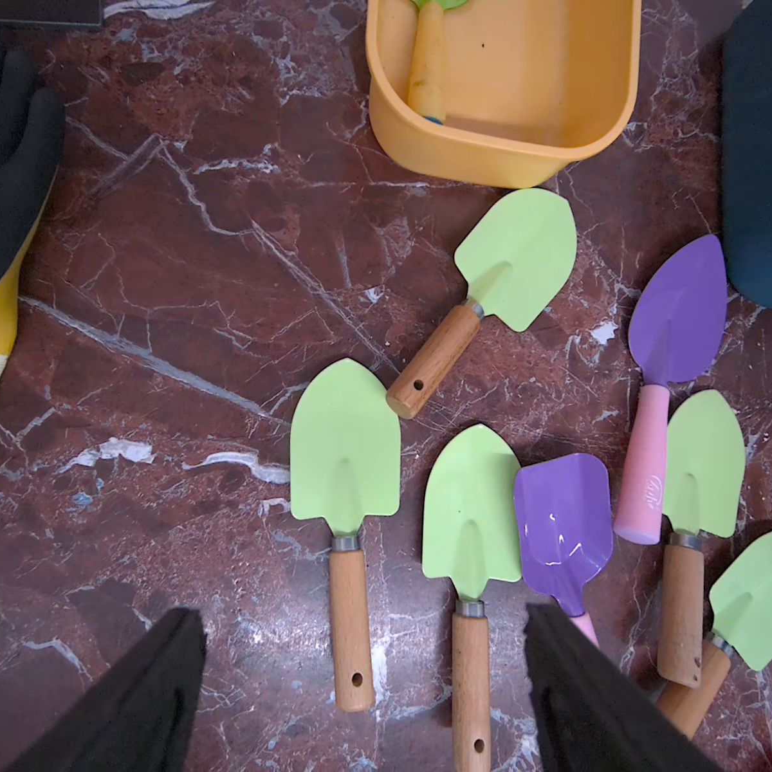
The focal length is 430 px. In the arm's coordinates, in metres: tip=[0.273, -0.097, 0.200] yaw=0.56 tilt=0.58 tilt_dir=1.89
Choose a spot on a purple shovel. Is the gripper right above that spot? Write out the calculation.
Purple shovel: pixel (682, 303)
Spot straight below the gripper: (317, 495)
Offset right in the picture ≈ 0.267 m
Offset up in the picture ≈ 0.124 m
Picture right, in the arm's axes = (cos(yaw), sin(yaw)) = (cos(0.56), sin(0.56)) = (0.847, 0.531)
Picture up, in the arm's axes = (-sin(yaw), cos(yaw)) = (-0.531, 0.847)
Move = offset right × picture right + offset up × picture up = 0.267 × (0.847, 0.531) + 0.124 × (-0.531, 0.847) = (0.160, 0.247) m
Goal = tip + move = (0.273, -0.097) + (0.160, 0.247) = (0.433, 0.150) m
Distance to move = √(0.160² + 0.247²) = 0.294 m
Lined up (within 0.02 m)? 0.294 ≥ 0.02, so no
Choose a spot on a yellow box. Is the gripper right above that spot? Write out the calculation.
Yellow box: pixel (541, 78)
Spot straight below the gripper: (317, 495)
Offset right in the picture ≈ 0.161 m
Offset up in the picture ≈ 0.278 m
Picture right, in the arm's axes = (cos(yaw), sin(yaw)) = (cos(0.56), sin(0.56)) = (0.847, 0.531)
Picture up, in the arm's axes = (-sin(yaw), cos(yaw)) = (-0.531, 0.847)
Move = offset right × picture right + offset up × picture up = 0.161 × (0.847, 0.531) + 0.278 × (-0.531, 0.847) = (-0.011, 0.321) m
Goal = tip + move = (0.273, -0.097) + (-0.011, 0.321) = (0.262, 0.224) m
Distance to move = √((-0.011)² + 0.321²) = 0.321 m
Lined up (within 0.02 m)? 0.321 ≥ 0.02, so no
